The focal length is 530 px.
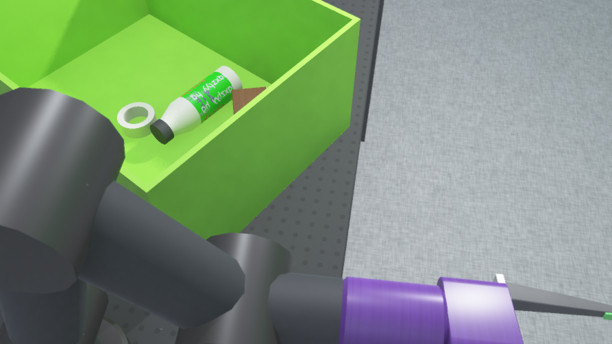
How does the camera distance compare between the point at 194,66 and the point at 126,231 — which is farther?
the point at 194,66

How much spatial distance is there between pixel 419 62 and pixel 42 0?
144.9cm

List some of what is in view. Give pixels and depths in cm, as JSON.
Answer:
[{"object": "bottle", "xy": [197, 105], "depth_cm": 67.5}]

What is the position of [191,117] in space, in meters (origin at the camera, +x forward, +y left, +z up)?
(0.671, 0.144, 0.069)

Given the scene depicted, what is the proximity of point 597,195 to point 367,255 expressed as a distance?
71.5cm

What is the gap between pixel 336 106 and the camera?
0.645m

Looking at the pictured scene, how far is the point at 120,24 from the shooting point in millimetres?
822

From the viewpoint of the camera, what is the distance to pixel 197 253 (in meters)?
0.312

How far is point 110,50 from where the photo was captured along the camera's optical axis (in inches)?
31.55

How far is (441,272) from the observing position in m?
1.404

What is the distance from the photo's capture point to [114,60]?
2.582ft

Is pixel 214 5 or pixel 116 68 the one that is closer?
pixel 214 5

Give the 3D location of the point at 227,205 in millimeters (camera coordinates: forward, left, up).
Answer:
(553, 81, -34)

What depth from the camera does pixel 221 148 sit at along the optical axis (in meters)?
0.488

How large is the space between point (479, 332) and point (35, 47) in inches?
26.69

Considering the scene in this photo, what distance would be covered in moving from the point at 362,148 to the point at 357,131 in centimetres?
97.0

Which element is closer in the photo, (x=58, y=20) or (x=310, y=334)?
(x=310, y=334)

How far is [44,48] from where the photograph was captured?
74.0 centimetres
